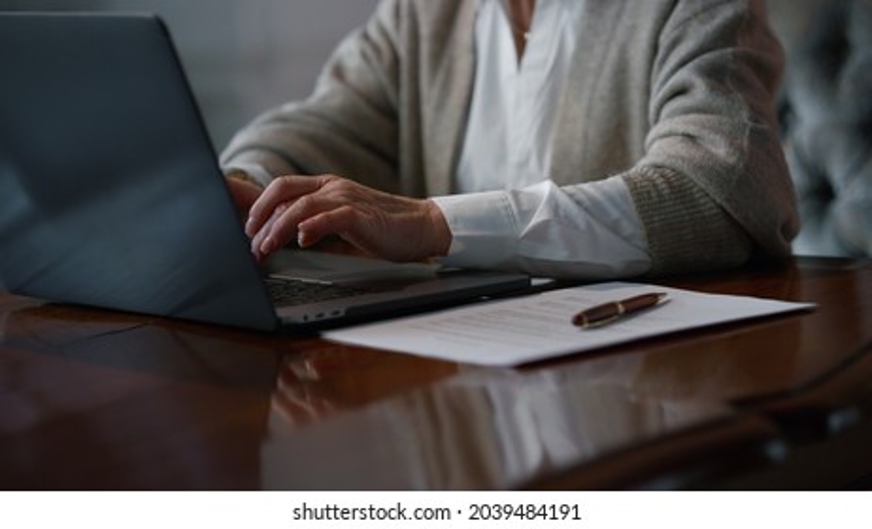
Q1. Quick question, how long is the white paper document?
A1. Measured end to end, the white paper document is approximately 0.3 m.

